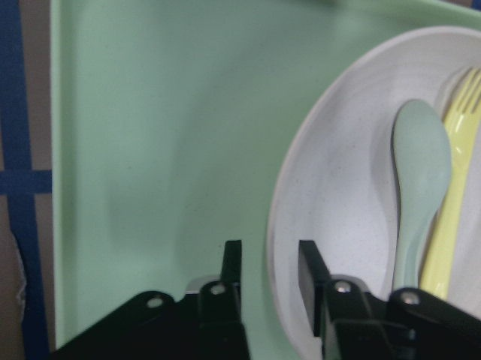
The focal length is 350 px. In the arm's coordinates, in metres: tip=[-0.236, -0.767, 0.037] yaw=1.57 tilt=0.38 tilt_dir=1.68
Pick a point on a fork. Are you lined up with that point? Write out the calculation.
Fork: at (463, 115)
Spot straight below the gripper: (250, 245)
Error right in the image ≈ 0.124 m
Error up in the image ≈ 0.065 m
Image right, in the arm's axes = (cos(yaw), sin(yaw)) = (cos(1.57), sin(1.57)) = (0.001, 1.000)
Image up, in the arm's axes = (-sin(yaw), cos(yaw)) = (-1.000, 0.001)
Move = error right × image right + error up × image up = 0.124 × (0.001, 1.000) + 0.065 × (-1.000, 0.001) = (-0.065, 0.124) m
Target = tip + move = (-0.236, -0.767) + (-0.065, 0.124) = (-0.301, -0.643) m
Length of the move = √((-0.065)² + 0.124²) = 0.140 m
Lined up (within 0.02 m)? 0.140 ≥ 0.02, so no
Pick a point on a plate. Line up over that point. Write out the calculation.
Plate: at (334, 200)
Spot straight below the gripper: (250, 245)
Error right in the image ≈ 0.047 m
Error up in the image ≈ 0.021 m
Image right, in the arm's axes = (cos(yaw), sin(yaw)) = (cos(1.57), sin(1.57)) = (0.001, 1.000)
Image up, in the arm's axes = (-sin(yaw), cos(yaw)) = (-1.000, 0.001)
Move = error right × image right + error up × image up = 0.047 × (0.001, 1.000) + 0.021 × (-1.000, 0.001) = (-0.021, 0.047) m
Target = tip + move = (-0.236, -0.767) + (-0.021, 0.047) = (-0.257, -0.720) m
Length of the move = √((-0.021)² + 0.047²) = 0.051 m
Already lined up (within 0.02 m)? 0.051 ≥ 0.02, so no
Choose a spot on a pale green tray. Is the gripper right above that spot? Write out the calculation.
Pale green tray: at (183, 99)
Spot straight below the gripper: (250, 245)
Error right in the image ≈ -0.032 m
Error up in the image ≈ 0.074 m
Image right, in the arm's axes = (cos(yaw), sin(yaw)) = (cos(1.57), sin(1.57)) = (0.001, 1.000)
Image up, in the arm's axes = (-sin(yaw), cos(yaw)) = (-1.000, 0.001)
Move = error right × image right + error up × image up = -0.032 × (0.001, 1.000) + 0.074 × (-1.000, 0.001) = (-0.074, -0.032) m
Target = tip + move = (-0.236, -0.767) + (-0.074, -0.032) = (-0.310, -0.799) m
Length of the move = √((-0.074)² + (-0.032)²) = 0.081 m
Lined up (within 0.02 m)? 0.081 ≥ 0.02, so no
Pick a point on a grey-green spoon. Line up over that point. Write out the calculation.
Grey-green spoon: at (419, 136)
Spot straight below the gripper: (250, 245)
Error right in the image ≈ 0.089 m
Error up in the image ≈ 0.054 m
Image right, in the arm's axes = (cos(yaw), sin(yaw)) = (cos(1.57), sin(1.57)) = (0.001, 1.000)
Image up, in the arm's axes = (-sin(yaw), cos(yaw)) = (-1.000, 0.001)
Move = error right × image right + error up × image up = 0.089 × (0.001, 1.000) + 0.054 × (-1.000, 0.001) = (-0.054, 0.089) m
Target = tip + move = (-0.236, -0.767) + (-0.054, 0.089) = (-0.290, -0.678) m
Length of the move = √((-0.054)² + 0.089²) = 0.104 m
Already lined up (within 0.02 m)? 0.104 ≥ 0.02, so no
